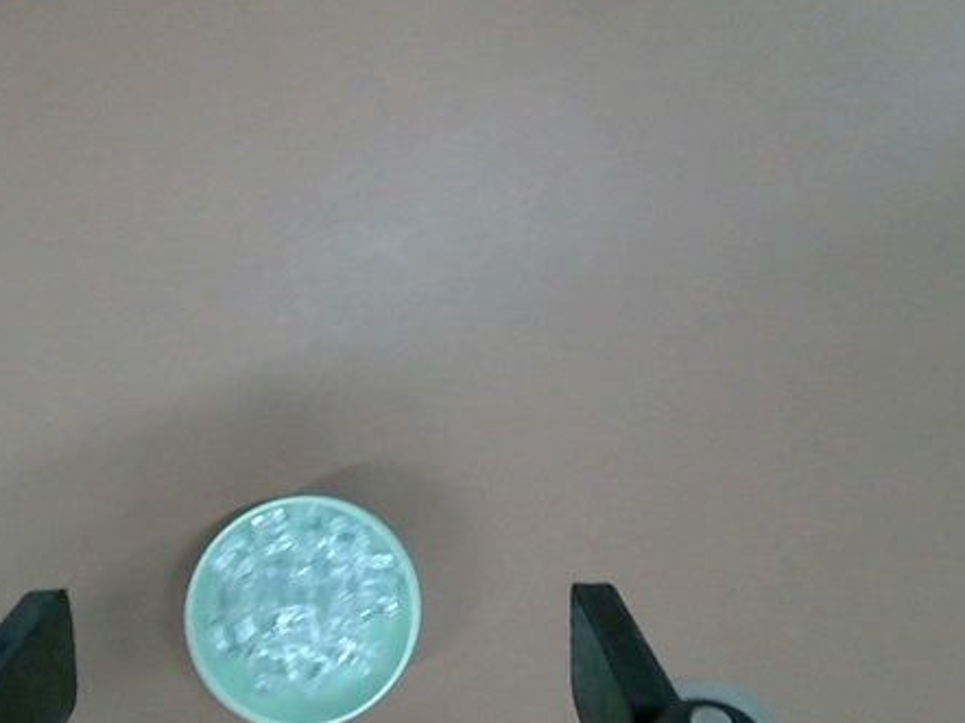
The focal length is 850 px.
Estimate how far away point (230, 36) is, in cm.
55.8
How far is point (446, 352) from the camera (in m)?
0.555
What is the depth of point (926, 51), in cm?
59.3
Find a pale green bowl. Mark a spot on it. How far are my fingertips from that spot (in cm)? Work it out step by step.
Where the fingertips would meet: pixel (322, 601), depth ~ 16.4 cm
Pale green bowl: pixel (204, 636), depth ~ 49.5 cm
Forward = object depth - fingertip depth = 49.5 - 16.4 = 33.1 cm
Right of the fingertips ~ -9.2 cm
Down from the fingertips ~ 14.2 cm
Straight-line distance = sqrt(forward**2 + right**2 + down**2) = sqrt(33.1**2 + (-9.2)**2 + 14.2**2) = 37.2 cm
